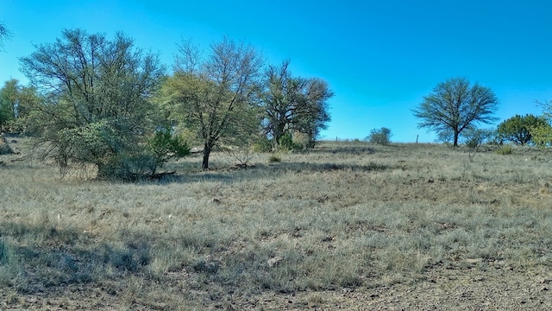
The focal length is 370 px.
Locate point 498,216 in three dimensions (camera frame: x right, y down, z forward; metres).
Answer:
(5.71, 1.56, 9.53)

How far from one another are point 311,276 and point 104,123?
539 inches

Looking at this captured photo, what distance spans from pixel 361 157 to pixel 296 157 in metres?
4.96

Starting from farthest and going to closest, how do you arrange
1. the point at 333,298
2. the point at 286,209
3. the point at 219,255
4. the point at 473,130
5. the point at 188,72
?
the point at 473,130 → the point at 188,72 → the point at 286,209 → the point at 219,255 → the point at 333,298

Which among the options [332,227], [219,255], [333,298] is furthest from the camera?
[332,227]

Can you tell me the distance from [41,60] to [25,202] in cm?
915

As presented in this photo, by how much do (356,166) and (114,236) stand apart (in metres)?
16.9

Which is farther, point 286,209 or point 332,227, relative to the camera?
point 286,209

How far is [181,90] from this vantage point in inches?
851

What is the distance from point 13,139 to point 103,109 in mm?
34054

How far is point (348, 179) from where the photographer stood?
1672 centimetres

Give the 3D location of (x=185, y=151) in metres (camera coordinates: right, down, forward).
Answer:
(-5.72, -0.24, 23.39)

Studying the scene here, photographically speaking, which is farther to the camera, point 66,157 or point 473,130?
point 473,130

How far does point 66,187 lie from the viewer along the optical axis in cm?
1406

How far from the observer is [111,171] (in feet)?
56.7

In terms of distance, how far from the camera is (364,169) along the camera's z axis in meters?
20.3

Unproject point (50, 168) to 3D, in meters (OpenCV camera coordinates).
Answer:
(-12.79, 0.76, 21.11)

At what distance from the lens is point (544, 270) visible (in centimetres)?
587

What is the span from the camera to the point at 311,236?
302 inches

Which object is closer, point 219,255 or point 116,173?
point 219,255

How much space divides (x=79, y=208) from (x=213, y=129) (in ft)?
42.5

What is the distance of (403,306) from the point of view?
459 cm

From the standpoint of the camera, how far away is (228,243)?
724 cm
